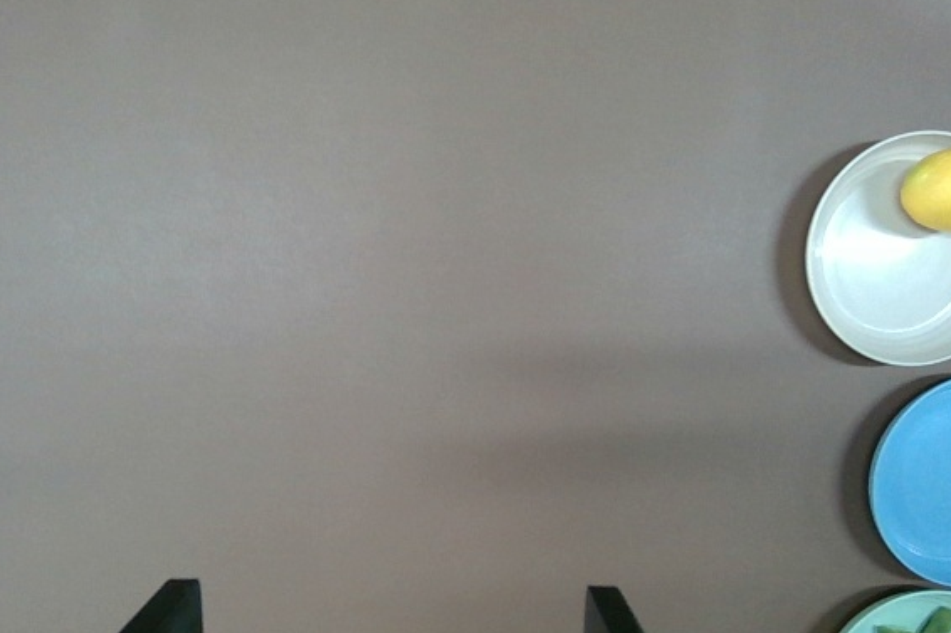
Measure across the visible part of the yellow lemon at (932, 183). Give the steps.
True span ≈ 6.2 cm
Opposite edges: (932, 153), (932, 230)
Apparent span = 230 − 153 = 77 px
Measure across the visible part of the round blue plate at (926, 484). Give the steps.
True span ≈ 16.7 cm
Opposite edges: (917, 395), (917, 575)
Apparent span = 575 − 395 = 180 px
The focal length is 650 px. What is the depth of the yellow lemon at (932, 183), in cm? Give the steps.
Distance from the camera = focal length × true span ÷ apparent span = 650 × 6.2 ÷ 77 = 52.3 cm
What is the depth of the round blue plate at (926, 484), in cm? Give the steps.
Distance from the camera = focal length × true span ÷ apparent span = 650 × 16.7 ÷ 180 = 60.3 cm
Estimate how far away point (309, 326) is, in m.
0.556
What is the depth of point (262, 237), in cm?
54.5
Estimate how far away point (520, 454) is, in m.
0.577
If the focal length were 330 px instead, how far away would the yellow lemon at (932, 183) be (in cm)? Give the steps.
Distance from the camera = focal length × true span ÷ apparent span = 330 × 6.2 ÷ 77 = 26.6 cm
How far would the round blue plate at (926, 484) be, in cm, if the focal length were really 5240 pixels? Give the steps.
Distance from the camera = focal length × true span ÷ apparent span = 5240 × 16.7 ÷ 180 = 486.2 cm
